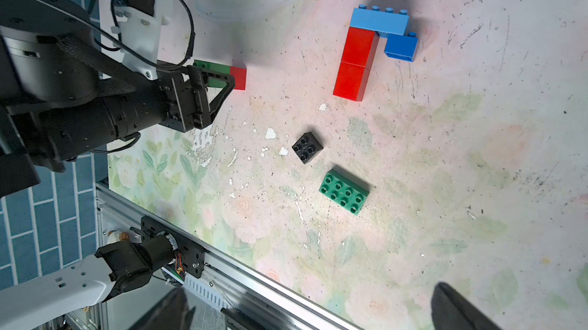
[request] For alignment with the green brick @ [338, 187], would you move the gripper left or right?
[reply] Right
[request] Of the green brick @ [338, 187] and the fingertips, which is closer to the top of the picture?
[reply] The green brick @ [338, 187]
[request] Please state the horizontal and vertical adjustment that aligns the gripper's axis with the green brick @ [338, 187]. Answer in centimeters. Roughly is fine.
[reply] Right 5 cm; down 11 cm
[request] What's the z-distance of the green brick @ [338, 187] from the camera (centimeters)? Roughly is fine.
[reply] 35 cm
